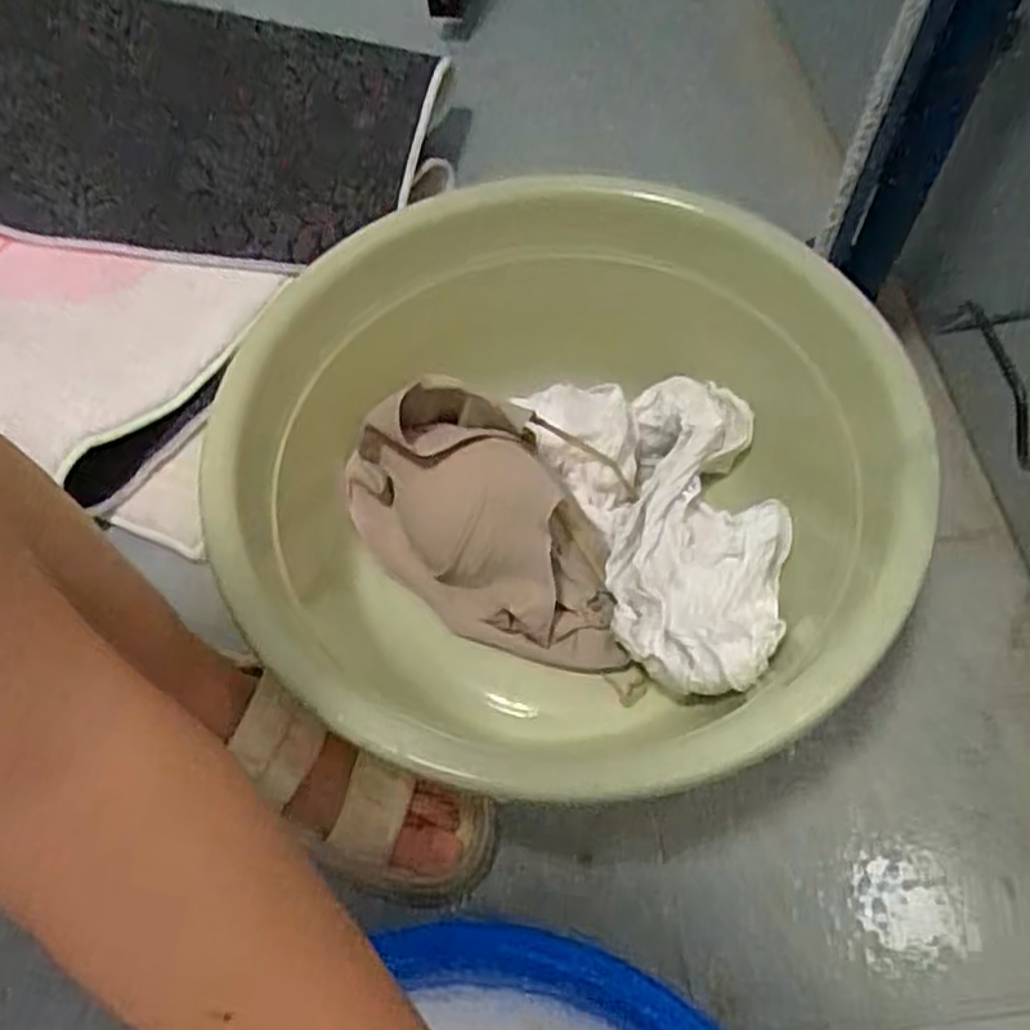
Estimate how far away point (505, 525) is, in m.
0.54
